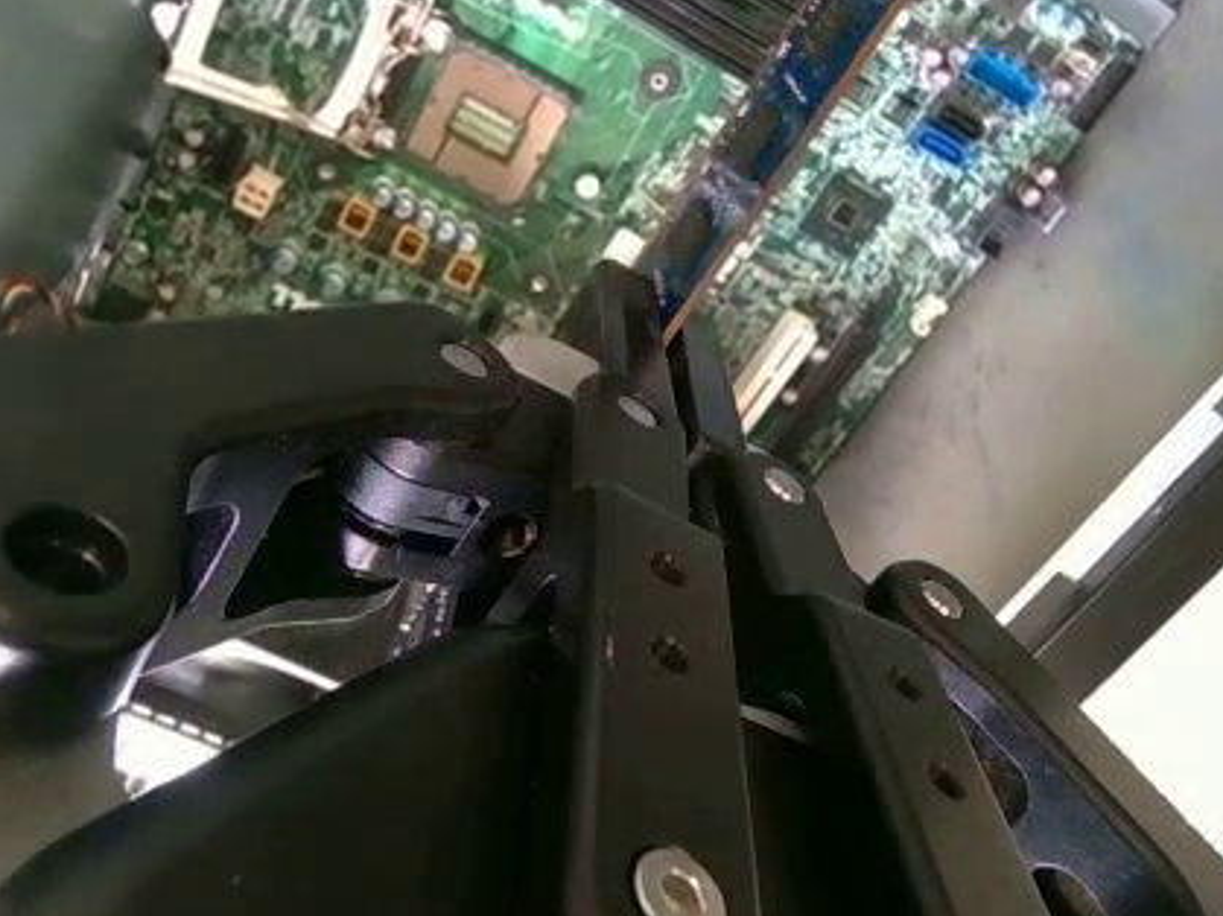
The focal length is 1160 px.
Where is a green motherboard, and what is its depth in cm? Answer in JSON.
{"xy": [553, 80], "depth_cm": 34.2}
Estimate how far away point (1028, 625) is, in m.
0.24
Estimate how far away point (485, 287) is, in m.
0.38
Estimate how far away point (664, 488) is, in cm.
11.1
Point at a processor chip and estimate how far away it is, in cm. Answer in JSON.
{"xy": [488, 123], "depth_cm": 34.8}
